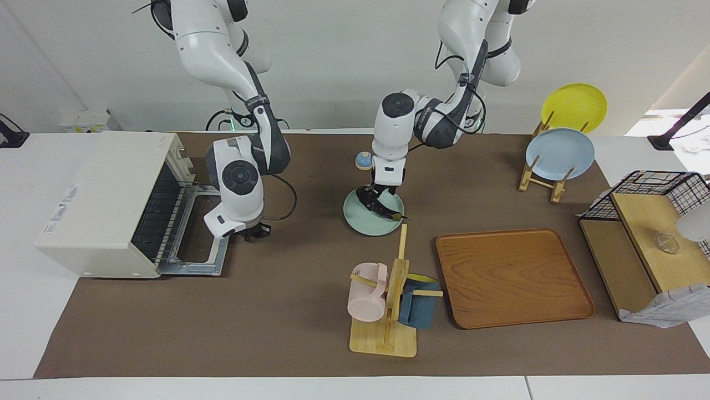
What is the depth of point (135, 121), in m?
1.933
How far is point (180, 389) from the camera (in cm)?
76.3
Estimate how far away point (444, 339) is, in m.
0.838
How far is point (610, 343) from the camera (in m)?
0.839
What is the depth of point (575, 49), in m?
1.687
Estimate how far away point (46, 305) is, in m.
0.867
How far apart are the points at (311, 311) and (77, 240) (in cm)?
54.6
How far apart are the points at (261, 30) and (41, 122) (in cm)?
141.4
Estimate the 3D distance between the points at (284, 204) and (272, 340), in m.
0.400
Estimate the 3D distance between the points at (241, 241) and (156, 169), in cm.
28.9
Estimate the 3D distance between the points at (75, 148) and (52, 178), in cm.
13.2
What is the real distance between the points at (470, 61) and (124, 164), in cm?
88.2
